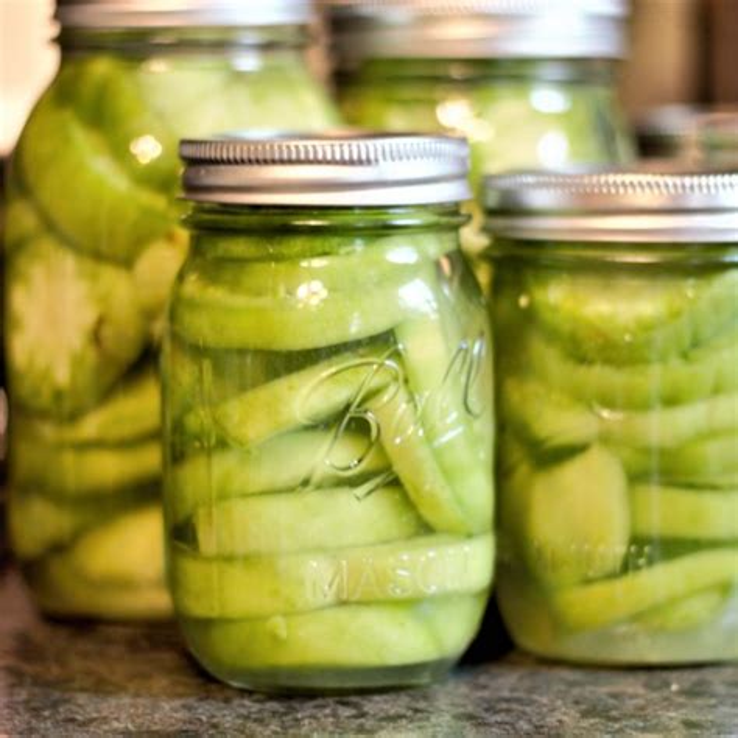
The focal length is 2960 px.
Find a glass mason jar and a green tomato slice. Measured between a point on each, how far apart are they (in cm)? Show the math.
Glass mason jar: at (327, 416), depth ≈ 70.9 cm
Green tomato slice: at (341, 636), depth ≈ 71.6 cm
Difference in the image plane ≈ 5.3 cm
Depth difference = 71.6 - 70.9 = 0.7 cm
Distance = √(difference in the image plane² + depth difference²) = √(5.3² + 0.7²) = 5.3 cm
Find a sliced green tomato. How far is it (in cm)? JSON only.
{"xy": [330, 578], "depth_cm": 71.5}
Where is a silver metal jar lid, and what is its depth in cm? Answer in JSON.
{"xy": [326, 170], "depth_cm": 70.4}
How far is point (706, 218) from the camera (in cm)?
73.0
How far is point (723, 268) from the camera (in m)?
0.735
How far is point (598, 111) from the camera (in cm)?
84.0
